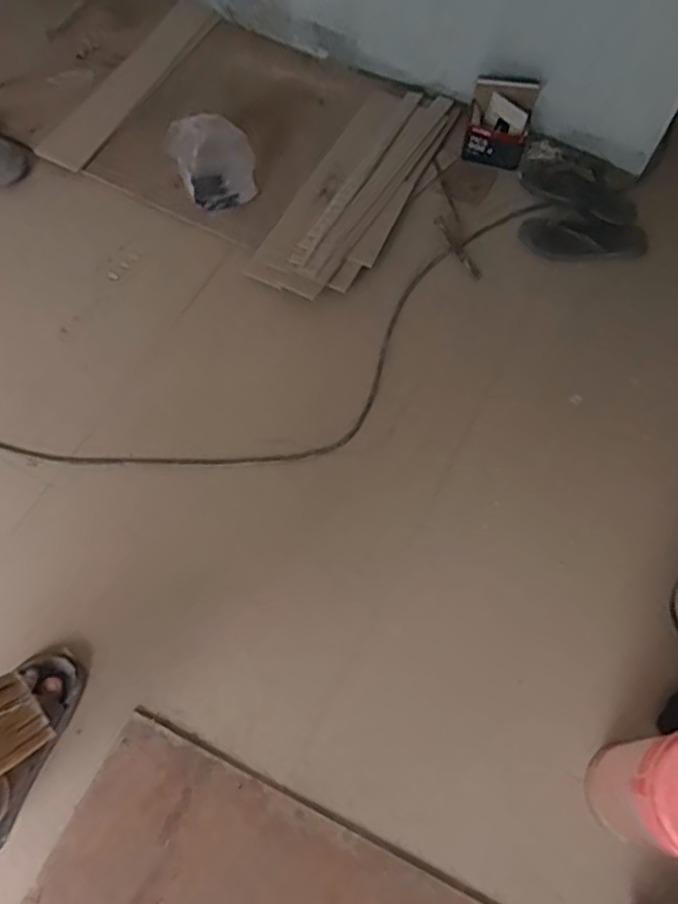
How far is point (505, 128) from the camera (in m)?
1.389
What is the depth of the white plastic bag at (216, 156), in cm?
138.1
